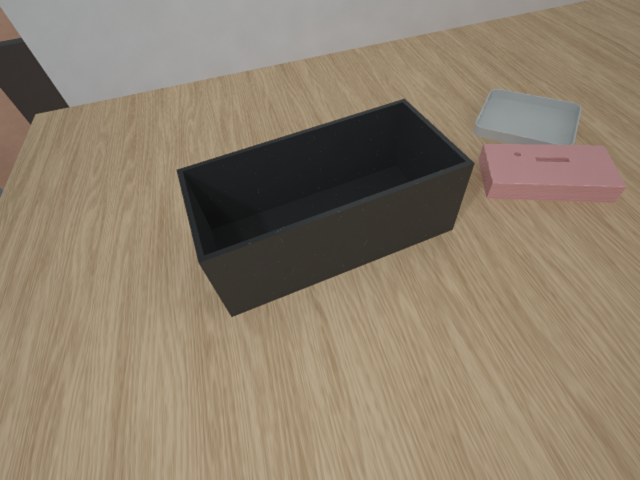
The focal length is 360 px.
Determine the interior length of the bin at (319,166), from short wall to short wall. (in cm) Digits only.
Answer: 22
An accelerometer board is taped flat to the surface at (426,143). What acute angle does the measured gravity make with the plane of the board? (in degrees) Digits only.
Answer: 0
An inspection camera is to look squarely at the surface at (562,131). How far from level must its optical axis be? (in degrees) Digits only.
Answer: 90
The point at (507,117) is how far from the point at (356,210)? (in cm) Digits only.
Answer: 31
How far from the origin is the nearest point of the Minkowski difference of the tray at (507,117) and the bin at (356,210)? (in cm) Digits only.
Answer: 11
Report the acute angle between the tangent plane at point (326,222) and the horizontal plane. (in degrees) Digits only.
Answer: 89
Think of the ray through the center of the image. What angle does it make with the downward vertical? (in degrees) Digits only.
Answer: 38
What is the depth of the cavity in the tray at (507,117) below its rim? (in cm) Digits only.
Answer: 1
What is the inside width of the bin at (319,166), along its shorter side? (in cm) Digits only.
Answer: 10
